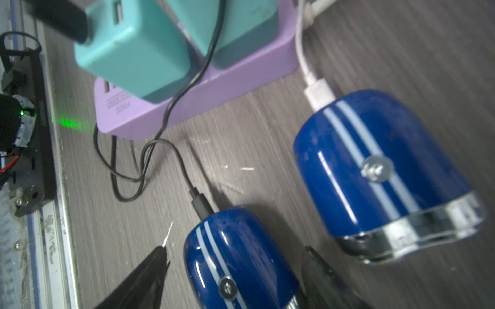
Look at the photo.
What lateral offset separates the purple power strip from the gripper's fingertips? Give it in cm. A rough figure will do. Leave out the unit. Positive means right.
-8
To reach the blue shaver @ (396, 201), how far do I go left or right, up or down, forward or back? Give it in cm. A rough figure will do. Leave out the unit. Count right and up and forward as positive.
(+6, +4, -1)
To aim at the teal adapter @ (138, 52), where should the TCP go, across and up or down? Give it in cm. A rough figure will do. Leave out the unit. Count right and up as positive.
(-5, +9)
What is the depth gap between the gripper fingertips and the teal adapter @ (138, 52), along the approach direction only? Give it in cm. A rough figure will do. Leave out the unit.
3
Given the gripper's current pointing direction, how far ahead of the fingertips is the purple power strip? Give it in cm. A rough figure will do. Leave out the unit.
6
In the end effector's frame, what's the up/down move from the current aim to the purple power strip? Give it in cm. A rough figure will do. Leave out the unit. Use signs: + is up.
+6
